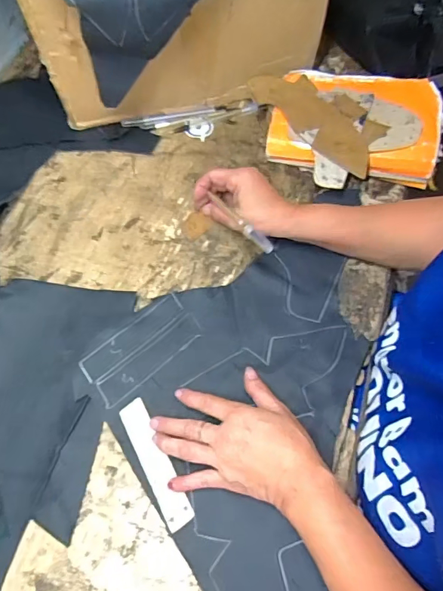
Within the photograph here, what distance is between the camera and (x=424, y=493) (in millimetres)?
284

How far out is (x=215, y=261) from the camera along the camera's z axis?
1.619ft

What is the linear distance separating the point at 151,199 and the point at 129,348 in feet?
0.665

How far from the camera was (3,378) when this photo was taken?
0.416 metres

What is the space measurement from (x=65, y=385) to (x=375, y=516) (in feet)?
0.993

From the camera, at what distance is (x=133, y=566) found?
0.357m

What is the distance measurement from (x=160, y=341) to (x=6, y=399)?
157 mm

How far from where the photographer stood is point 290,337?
1.457 ft

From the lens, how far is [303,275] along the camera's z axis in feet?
1.578

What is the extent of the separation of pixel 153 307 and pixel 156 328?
0.98 inches

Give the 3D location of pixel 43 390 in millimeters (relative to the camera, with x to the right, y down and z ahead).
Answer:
(-174, 93, 416)

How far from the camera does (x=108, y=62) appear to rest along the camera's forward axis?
45.3cm

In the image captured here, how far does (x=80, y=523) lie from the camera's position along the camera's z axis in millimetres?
373

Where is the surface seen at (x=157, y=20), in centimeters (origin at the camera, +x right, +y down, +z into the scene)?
(-6.3, -27.1, 41.9)

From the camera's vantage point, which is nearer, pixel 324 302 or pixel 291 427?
pixel 291 427

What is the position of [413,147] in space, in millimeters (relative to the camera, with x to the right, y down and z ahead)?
(225, -173, 499)

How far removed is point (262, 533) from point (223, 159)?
1.422 feet

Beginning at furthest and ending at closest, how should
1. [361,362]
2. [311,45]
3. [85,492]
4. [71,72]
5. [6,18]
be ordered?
[6,18], [311,45], [71,72], [361,362], [85,492]

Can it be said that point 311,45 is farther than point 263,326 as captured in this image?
Yes

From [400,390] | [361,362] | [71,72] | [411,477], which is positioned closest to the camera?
[411,477]

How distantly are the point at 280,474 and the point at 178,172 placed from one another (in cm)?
38.8

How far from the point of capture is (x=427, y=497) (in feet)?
0.922

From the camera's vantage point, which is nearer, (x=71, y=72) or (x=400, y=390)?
(x=400, y=390)
